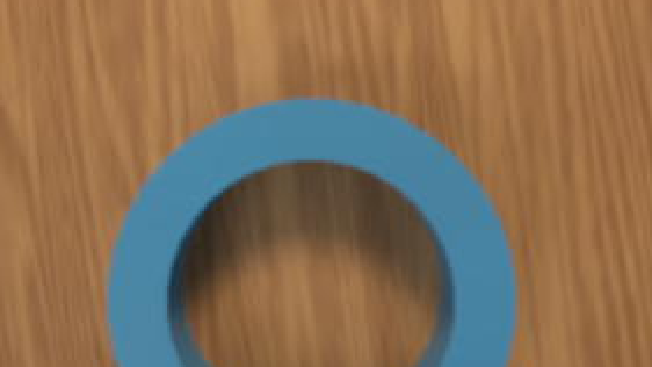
Operator: Estimate depth: the point at column 523, row 219. Give it in cm. Just the number.
Robot: 23.8
Operator: For this image, determine the depth of the point at column 465, row 321. Give it in cm. Just the number.
Robot: 21.5
Operator: Give me the depth of the point at column 513, row 180. Give it in cm. Just the number.
Robot: 23.8
Operator: distance camera the point at column 467, row 10
Give it in cm. Just the number.
Robot: 23.5
